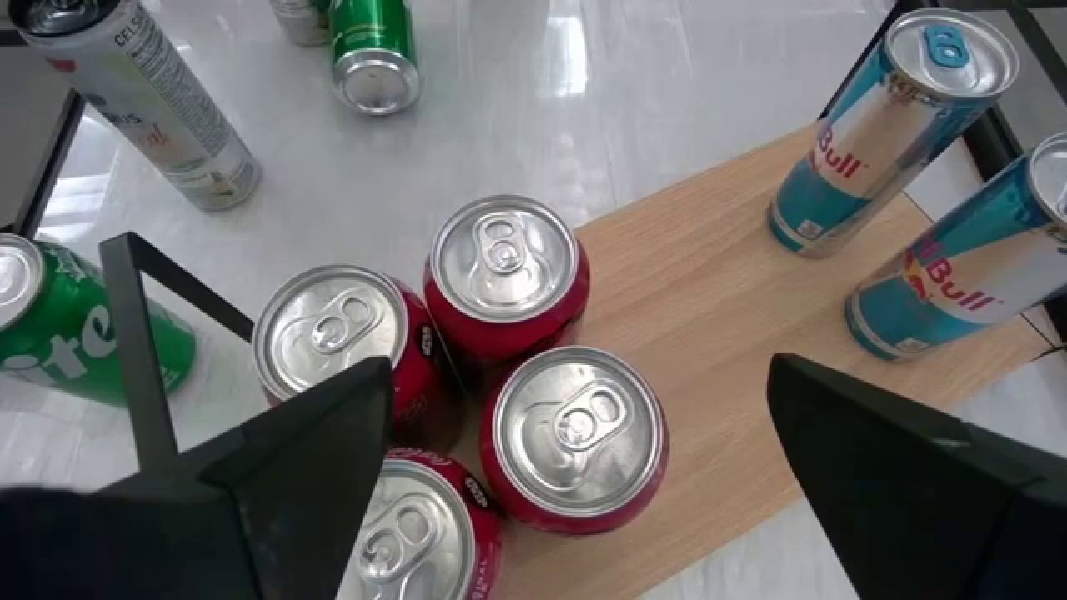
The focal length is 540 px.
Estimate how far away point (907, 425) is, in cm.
7.3
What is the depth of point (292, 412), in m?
0.080
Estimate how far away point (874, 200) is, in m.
0.281
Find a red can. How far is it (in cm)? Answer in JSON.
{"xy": [572, 422], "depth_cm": 18.0}
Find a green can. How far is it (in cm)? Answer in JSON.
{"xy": [375, 72], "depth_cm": 40.0}
